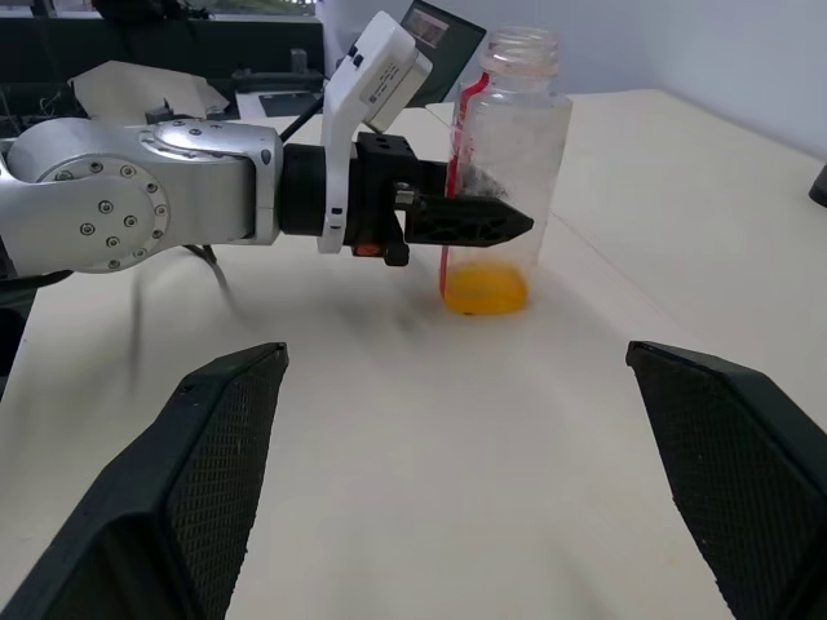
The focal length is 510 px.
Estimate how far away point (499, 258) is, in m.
0.302
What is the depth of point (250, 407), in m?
0.083
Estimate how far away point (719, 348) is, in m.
0.310
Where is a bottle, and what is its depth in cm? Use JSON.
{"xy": [512, 119], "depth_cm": 24.9}
